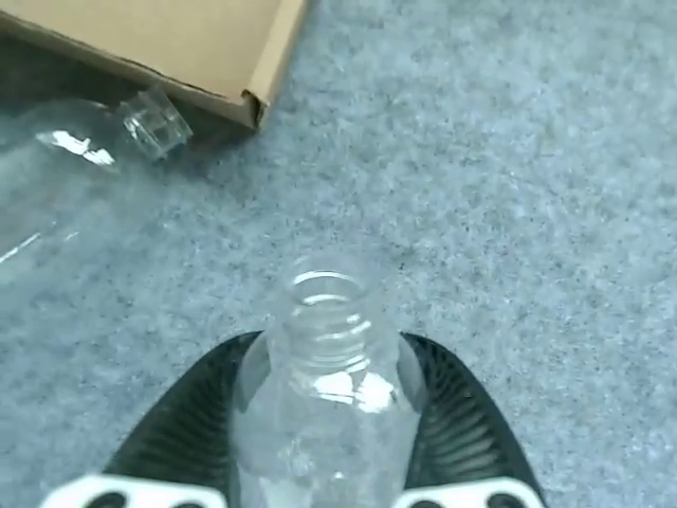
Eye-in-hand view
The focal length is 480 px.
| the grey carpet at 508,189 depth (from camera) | 18.0 cm. |
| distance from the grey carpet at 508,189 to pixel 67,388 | 17.1 cm. |
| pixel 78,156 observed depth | 15.8 cm. |
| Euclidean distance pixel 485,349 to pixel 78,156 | 15.9 cm. |
